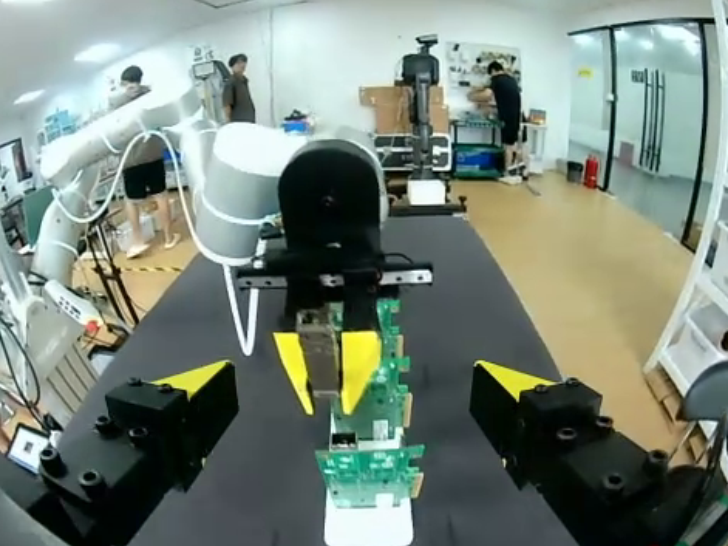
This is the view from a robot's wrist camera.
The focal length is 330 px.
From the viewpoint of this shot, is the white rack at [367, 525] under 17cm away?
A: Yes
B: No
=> B
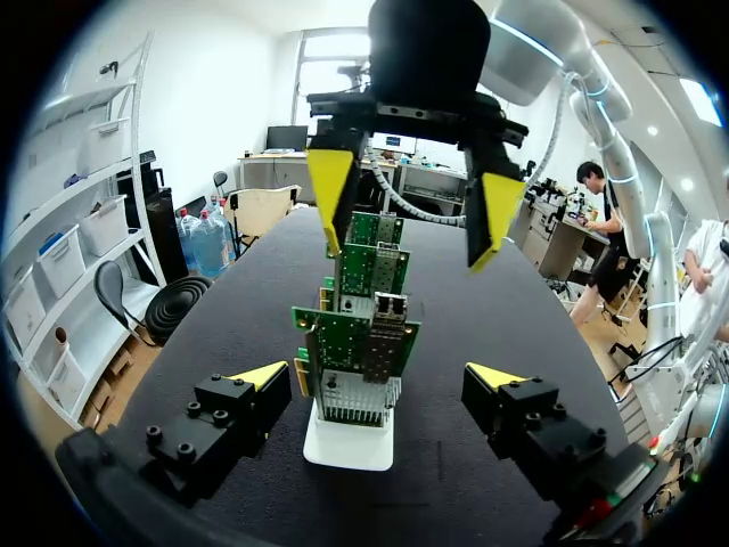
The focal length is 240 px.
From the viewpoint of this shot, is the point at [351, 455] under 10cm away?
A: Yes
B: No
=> B
